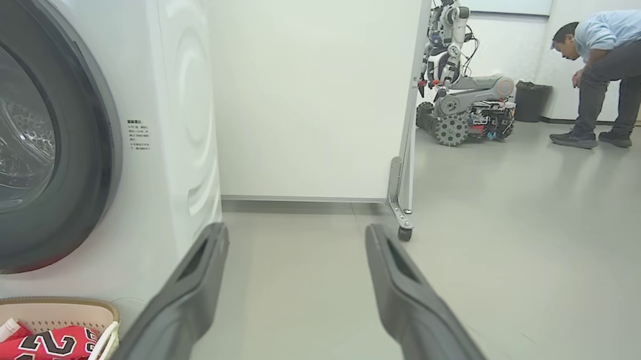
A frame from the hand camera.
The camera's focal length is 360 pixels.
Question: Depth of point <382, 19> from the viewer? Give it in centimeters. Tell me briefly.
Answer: The estimated depth of point <382, 19> from the camera is 117.9 centimeters.

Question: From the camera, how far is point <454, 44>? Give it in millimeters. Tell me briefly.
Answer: Along the camera's viewing axis, point <454, 44> is 2665 millimeters out.

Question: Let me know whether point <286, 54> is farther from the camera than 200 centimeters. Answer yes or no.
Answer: no

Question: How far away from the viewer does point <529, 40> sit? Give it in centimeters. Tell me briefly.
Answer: Measured from the camera, point <529, 40> is 342.1 centimeters away.

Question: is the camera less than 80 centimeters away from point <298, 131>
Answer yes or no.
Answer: no

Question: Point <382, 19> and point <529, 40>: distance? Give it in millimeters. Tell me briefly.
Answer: The estimated distance from point <529, 40> to point <382, 19> is 2855 millimeters.

